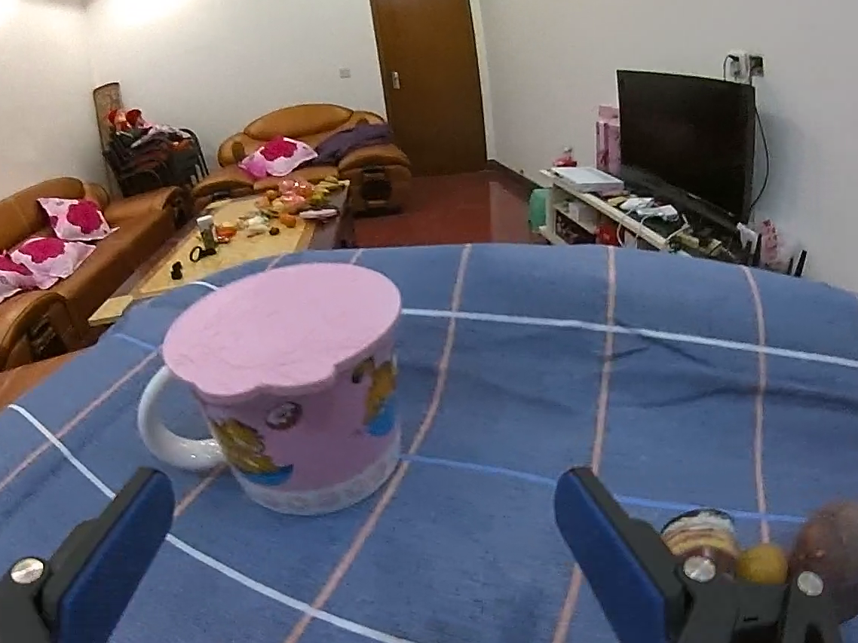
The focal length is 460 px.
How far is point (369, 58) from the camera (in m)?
3.479
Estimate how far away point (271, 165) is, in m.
3.007
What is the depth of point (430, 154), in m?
3.933
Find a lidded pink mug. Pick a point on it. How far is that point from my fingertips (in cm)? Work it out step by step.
Where the fingertips would meet: at (361, 461), depth ≈ 13.1 cm
Lidded pink mug: at (293, 397), depth ≈ 15.7 cm
Forward = object depth - fingertip depth = 15.7 - 13.1 = 2.6 cm
Right of the fingertips ≈ -2.3 cm
Down from the fingertips ≈ -1.5 cm
Straight-line distance = √(forward² + right² + down²) = √(2.6² + (-2.3)² + (-1.5)²) = 3.8 cm
